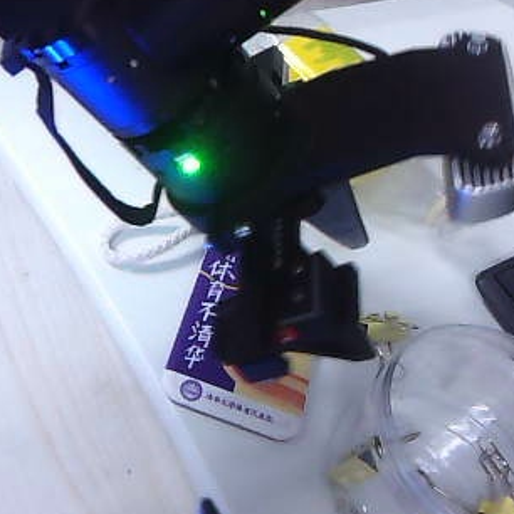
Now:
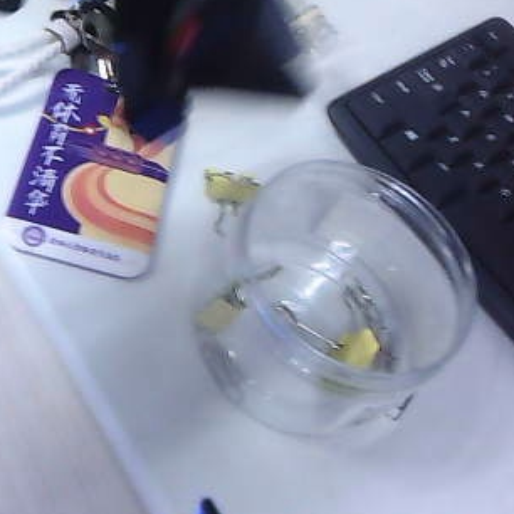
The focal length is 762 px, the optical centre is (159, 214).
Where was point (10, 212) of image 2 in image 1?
[170, 365]
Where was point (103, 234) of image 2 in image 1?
[257, 394]
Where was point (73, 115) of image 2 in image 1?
[228, 273]
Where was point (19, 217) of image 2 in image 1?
[177, 370]
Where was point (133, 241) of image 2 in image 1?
[285, 403]
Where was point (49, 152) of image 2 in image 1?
[206, 308]
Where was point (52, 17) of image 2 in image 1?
hidden
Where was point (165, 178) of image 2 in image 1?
hidden
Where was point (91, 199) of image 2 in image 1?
hidden
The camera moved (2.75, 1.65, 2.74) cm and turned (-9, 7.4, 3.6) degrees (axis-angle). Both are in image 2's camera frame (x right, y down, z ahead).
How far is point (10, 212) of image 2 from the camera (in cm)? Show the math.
In image 1: (170, 365)
Lens distortion: small
Corrected for the turn = (170, 365) rotated by (9, -7.4, -3.6) degrees = (77, 246)
Disparity in x = 77 - 10 = 67 px
Pixels from centre = 77 - 159 = -82 px
Depth = (focal length * move right - pixels from centre * move ahead) / disparity = (762 * 2.75 - (-82) * 2.74) / 67 = (2095.5 - (-224.68)) / 67 = 2320.18 / 67 = 34.6 cm
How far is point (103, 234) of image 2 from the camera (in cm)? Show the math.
In image 1: (257, 394)
Lens distortion: small
Corrected for the turn = (257, 394) rotated by (9, -7.4, -3.6) degrees = (164, 267)
Disparity in x = 164 - 103 = 61 px
Pixels from centre = 164 - 159 = 5 px
Depth = (focal length * move right - pixels from centre * move ahead) / disparity = (762 * 2.75 - 5 * 2.74) / 61 = (2095.5 - 13.7) / 61 = 2081.8 / 61 = 34.1 cm
